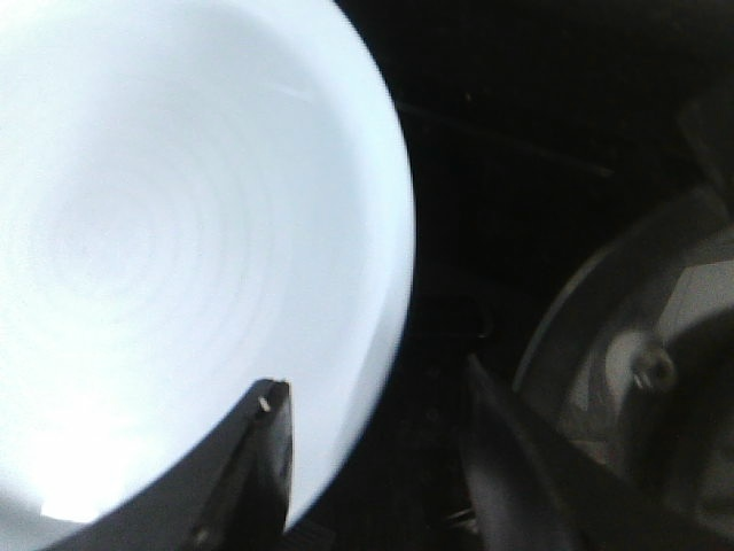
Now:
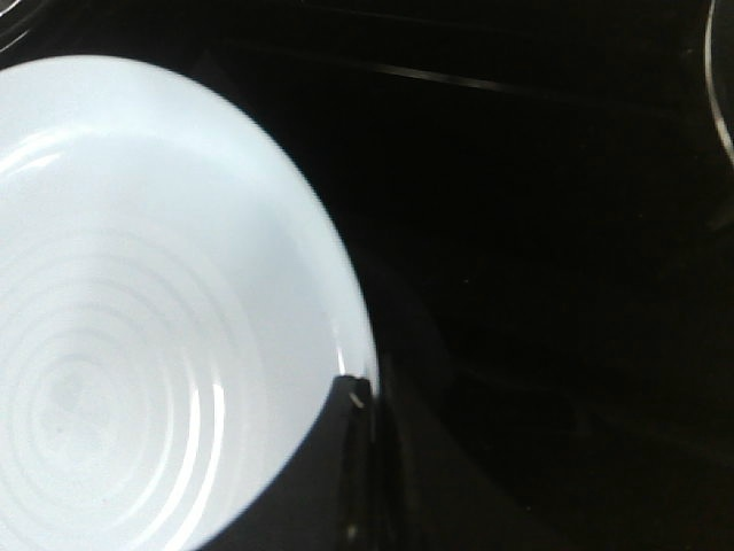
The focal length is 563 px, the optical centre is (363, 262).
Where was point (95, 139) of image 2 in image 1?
out of view
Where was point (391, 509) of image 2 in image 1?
on the gripper
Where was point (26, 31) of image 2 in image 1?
out of view
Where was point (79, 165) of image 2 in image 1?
out of view
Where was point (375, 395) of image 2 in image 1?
on the gripper
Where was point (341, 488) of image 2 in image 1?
on the gripper
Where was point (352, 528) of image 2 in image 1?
on the gripper
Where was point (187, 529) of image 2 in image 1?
out of view
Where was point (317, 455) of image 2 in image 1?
on the gripper
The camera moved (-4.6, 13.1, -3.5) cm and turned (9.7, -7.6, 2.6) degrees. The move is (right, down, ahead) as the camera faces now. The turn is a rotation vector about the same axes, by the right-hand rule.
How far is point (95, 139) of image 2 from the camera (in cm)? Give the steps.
Match in image 1: out of view, so can't triangulate
Depth by eye ≈ 15.3 cm
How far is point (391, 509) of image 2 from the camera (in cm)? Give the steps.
Match in image 1: it moves with the camera, so can't triangulate
Depth by eye ≈ 8.1 cm
